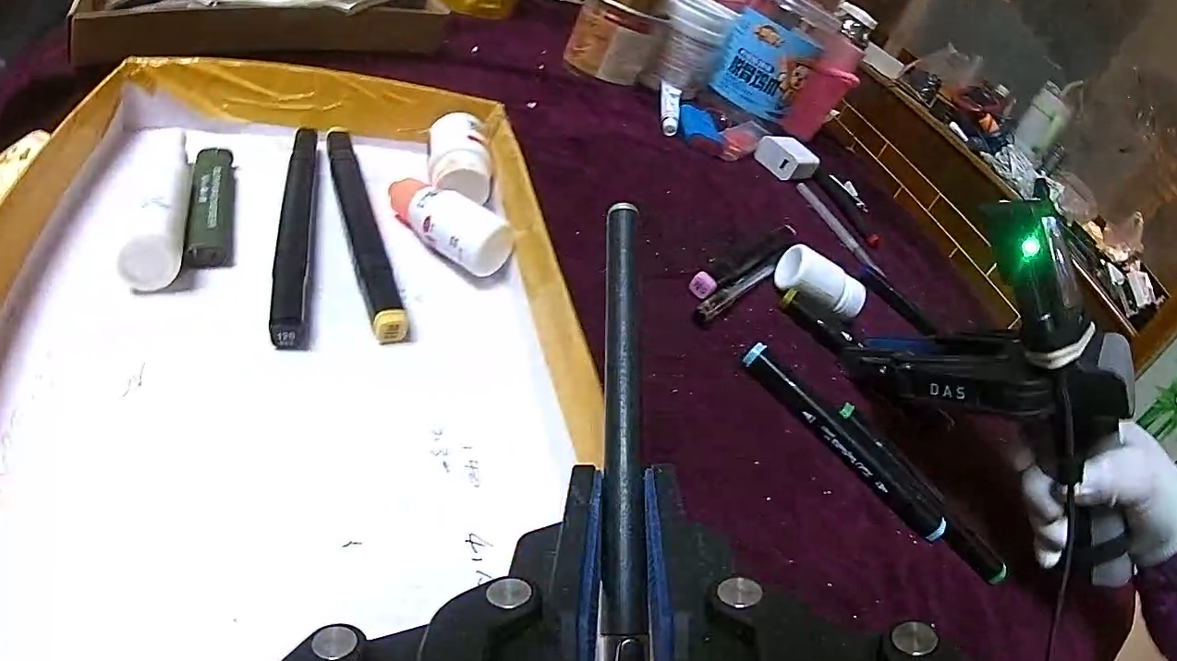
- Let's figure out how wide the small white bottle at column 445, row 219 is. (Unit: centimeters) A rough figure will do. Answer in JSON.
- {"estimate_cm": 3}
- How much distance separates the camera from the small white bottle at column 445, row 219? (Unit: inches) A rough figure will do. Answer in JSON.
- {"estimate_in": 9}
